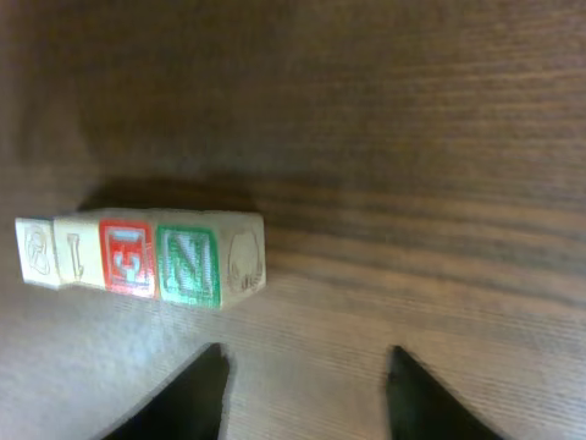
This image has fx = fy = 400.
<question>If an object sitting exactly at the photo's centre swapped places with the pale beige block at (x=32, y=227), which way would that object move, left or right?</question>
<answer>left</answer>
<question>To protect a centred gripper from the pale beige block at (x=32, y=227), on which side should a bumper pad go, left or right?</question>
<answer>left</answer>
<question>After spinning the image a half circle, would the red-marked block at (x=125, y=236) lie left or right of centre?</question>
<answer>right</answer>
